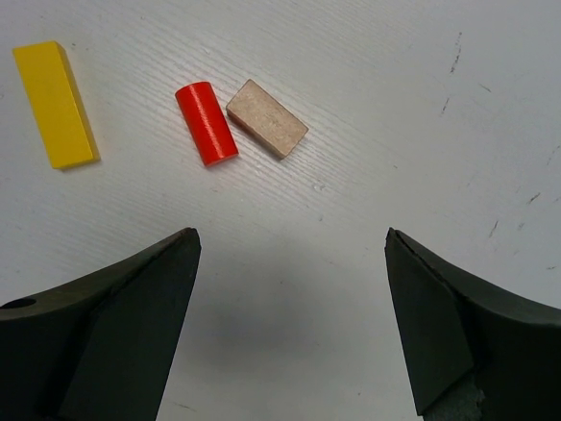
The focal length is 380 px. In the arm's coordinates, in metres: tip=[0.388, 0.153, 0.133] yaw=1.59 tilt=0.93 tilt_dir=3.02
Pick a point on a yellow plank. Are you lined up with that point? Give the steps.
Yellow plank: at (48, 79)
Going straight down, the gripper lands at: (268, 224)
Offset right in the image ~ -0.136 m
Offset up in the image ~ 0.089 m
Image right, in the arm's axes = (cos(yaw), sin(yaw)) = (cos(1.59), sin(1.59)) = (-0.019, 1.000)
Image up, in the arm's axes = (-sin(yaw), cos(yaw)) = (-1.000, -0.019)
Move = offset right * image right + offset up * image up = -0.136 * (-0.019, 1.000) + 0.089 * (-1.000, -0.019) = (-0.086, -0.138) m
Goal = tip + move = (0.388, 0.153) + (-0.086, -0.138) = (0.302, 0.015) m
Length of the move = sqrt((-0.086)**2 + (-0.138)**2) = 0.163 m
Lined up (within 0.02 m)? 0.163 >= 0.02, so no
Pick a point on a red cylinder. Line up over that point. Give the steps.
Red cylinder: at (197, 101)
Going straight down, the gripper lands at: (268, 224)
Offset right in the image ~ -0.047 m
Offset up in the image ~ 0.078 m
Image right, in the arm's axes = (cos(yaw), sin(yaw)) = (cos(1.59), sin(1.59)) = (-0.019, 1.000)
Image up, in the arm's axes = (-sin(yaw), cos(yaw)) = (-1.000, -0.019)
Move = offset right * image right + offset up * image up = -0.047 * (-0.019, 1.000) + 0.078 * (-1.000, -0.019) = (-0.077, -0.048) m
Goal = tip + move = (0.388, 0.153) + (-0.077, -0.048) = (0.311, 0.105) m
Length of the move = sqrt((-0.077)**2 + (-0.048)**2) = 0.091 m
Lined up before the move (within 0.02 m)? 0.091 >= 0.02, so no
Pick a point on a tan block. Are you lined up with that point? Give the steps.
Tan block: at (253, 109)
Going straight down, the gripper lands at: (268, 224)
Offset right in the image ~ -0.013 m
Offset up in the image ~ 0.074 m
Image right, in the arm's axes = (cos(yaw), sin(yaw)) = (cos(1.59), sin(1.59)) = (-0.019, 1.000)
Image up, in the arm's axes = (-sin(yaw), cos(yaw)) = (-1.000, -0.019)
Move = offset right * image right + offset up * image up = -0.013 * (-0.019, 1.000) + 0.074 * (-1.000, -0.019) = (-0.074, -0.014) m
Goal = tip + move = (0.388, 0.153) + (-0.074, -0.014) = (0.314, 0.139) m
Length of the move = sqrt((-0.074)**2 + (-0.014)**2) = 0.075 m
Lined up (within 0.02 m)? 0.075 >= 0.02, so no
